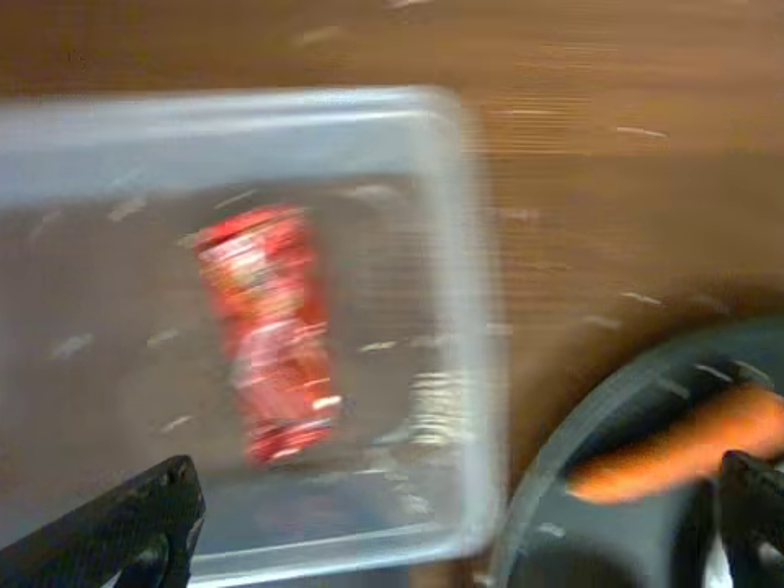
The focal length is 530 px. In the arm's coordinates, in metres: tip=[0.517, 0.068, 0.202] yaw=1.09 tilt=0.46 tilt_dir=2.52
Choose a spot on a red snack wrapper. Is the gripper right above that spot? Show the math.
Red snack wrapper: pixel (255, 252)
Going straight down, the gripper lands at: (434, 354)
Offset right in the image ≈ -0.097 m
Offset up in the image ≈ 0.056 m
Image right, in the arm's axes = (cos(yaw), sin(yaw)) = (cos(1.09), sin(1.09)) = (0.462, 0.887)
Image up, in the arm's axes = (-sin(yaw), cos(yaw)) = (-0.887, 0.462)
Move = offset right × image right + offset up × image up = -0.097 × (0.462, 0.887) + 0.056 × (-0.887, 0.462) = (-0.094, -0.060) m
Goal = tip + move = (0.517, 0.068) + (-0.094, -0.060) = (0.423, 0.008) m
Distance to move = √((-0.094)² + (-0.060)²) = 0.112 m
Lined up (within 0.02 m)? 0.112 ≥ 0.02, so no
